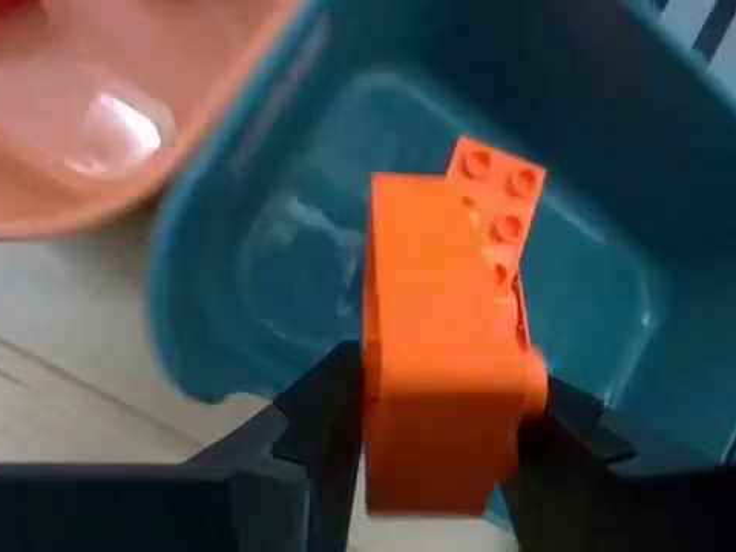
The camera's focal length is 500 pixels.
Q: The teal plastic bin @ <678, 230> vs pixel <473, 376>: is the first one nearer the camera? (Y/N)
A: N
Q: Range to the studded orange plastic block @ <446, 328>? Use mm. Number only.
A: 77
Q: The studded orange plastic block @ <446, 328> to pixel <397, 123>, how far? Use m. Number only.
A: 0.14
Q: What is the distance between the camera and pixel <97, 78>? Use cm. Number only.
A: 17
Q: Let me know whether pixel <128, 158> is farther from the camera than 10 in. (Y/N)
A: N
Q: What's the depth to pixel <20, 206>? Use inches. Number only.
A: 5
